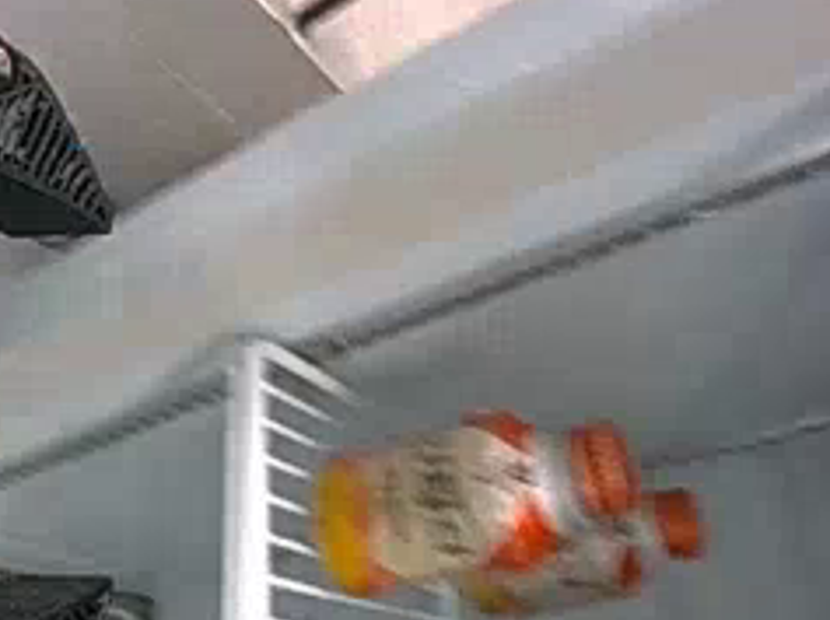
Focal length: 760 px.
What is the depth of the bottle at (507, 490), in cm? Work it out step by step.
Physical span ≈ 12.9 cm
Edge pixels: (317, 522), (635, 470)
Span in the image = sqrt((635 - 317)^2 + (522 - 470)^2) = 322 px
Depth = focal length * physical span / span in the image = 760 * 12.9 / 322 = 30.4 cm
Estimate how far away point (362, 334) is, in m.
0.359
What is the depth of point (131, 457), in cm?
47.0
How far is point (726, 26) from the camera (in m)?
0.220
